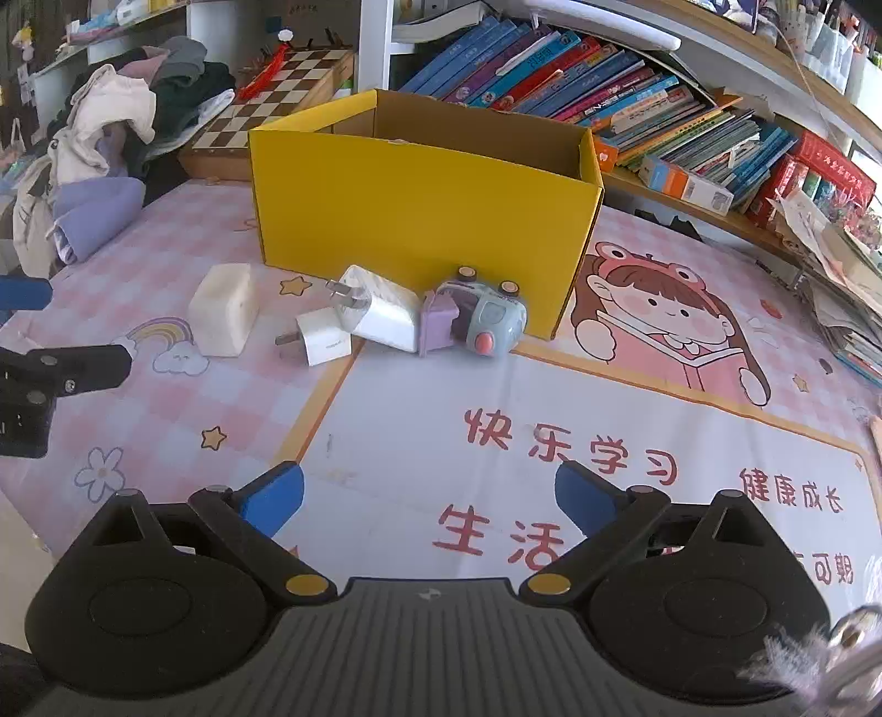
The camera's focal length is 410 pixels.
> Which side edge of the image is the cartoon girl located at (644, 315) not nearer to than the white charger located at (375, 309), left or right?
Left.
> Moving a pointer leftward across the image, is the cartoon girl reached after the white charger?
No.
